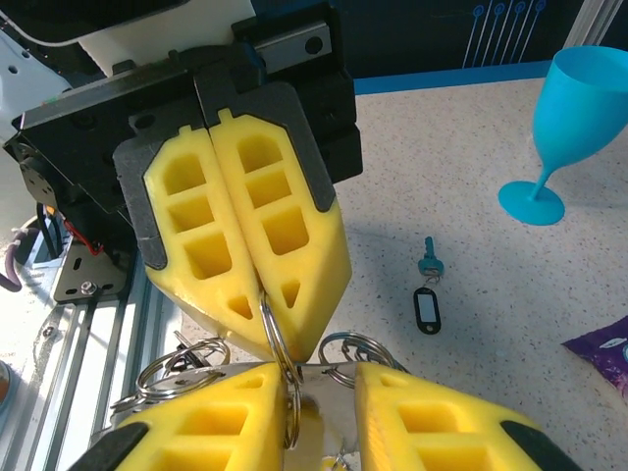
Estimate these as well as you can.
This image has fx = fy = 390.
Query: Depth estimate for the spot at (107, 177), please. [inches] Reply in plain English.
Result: The distance from the camera to the spot at (107, 177) is 5.0 in.
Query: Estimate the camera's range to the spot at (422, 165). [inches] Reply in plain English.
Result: Looking through the camera, the spot at (422, 165) is about 20.1 in away.
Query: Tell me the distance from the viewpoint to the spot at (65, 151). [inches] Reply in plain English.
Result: From the viewpoint of this photo, the spot at (65, 151) is 4.6 in away.
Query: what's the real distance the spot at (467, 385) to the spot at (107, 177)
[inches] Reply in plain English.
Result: The estimated distance from the spot at (107, 177) to the spot at (467, 385) is 12.2 in.
